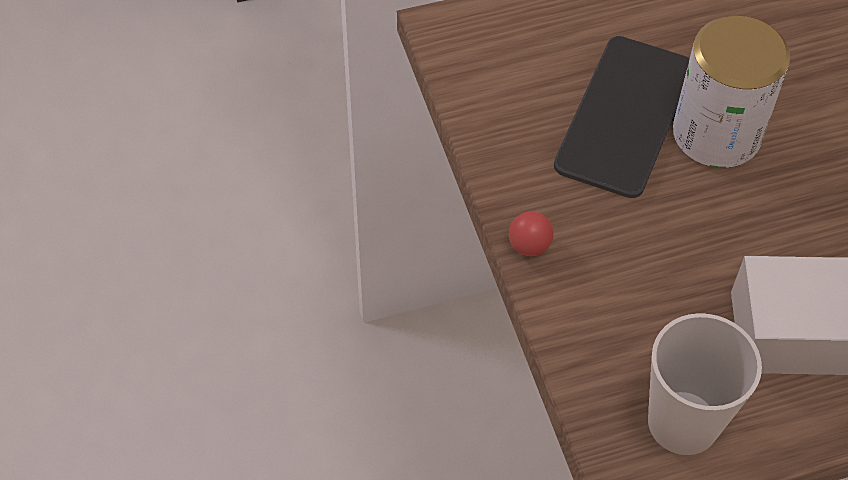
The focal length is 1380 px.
> Please determine how far apart the cup at pixel 700,376 and the phone at pixel 623,117 are. Answer in a sentence.
The phone at pixel 623,117 lies at a distance from the cup at pixel 700,376 of about 256 millimeters.
> Please determine how far apart the can at pixel 730,91 and the ball at pixel 531,233 are. Answer in a sentence.
The ball at pixel 531,233 lies at a distance from the can at pixel 730,91 of about 186 millimeters.
> Please determine how far apart pixel 169,463 and pixel 664,338 are. Answer in a sentence.
Pixel 664,338 lies at a distance from pixel 169,463 of about 1088 millimeters.
> Please determine how far apart pixel 111,143 and pixel 650,323 are. Answer in a sentence.
Pixel 650,323 lies at a distance from pixel 111,143 of about 1320 millimeters.
